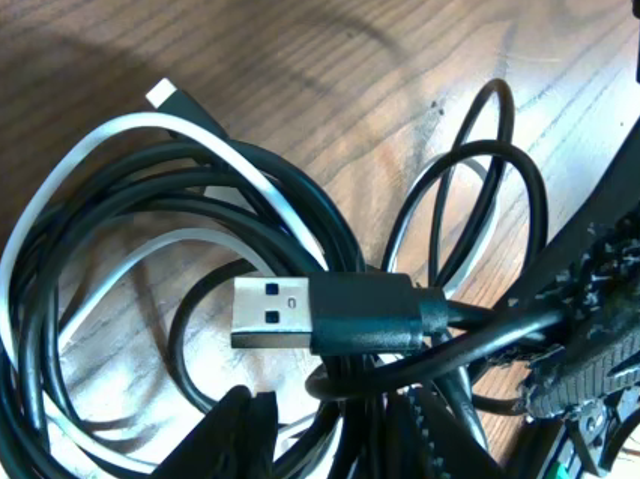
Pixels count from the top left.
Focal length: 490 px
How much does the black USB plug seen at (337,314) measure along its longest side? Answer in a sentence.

I'd say 3.9 centimetres.

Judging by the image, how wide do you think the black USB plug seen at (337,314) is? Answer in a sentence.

I'd estimate 1.5 centimetres.

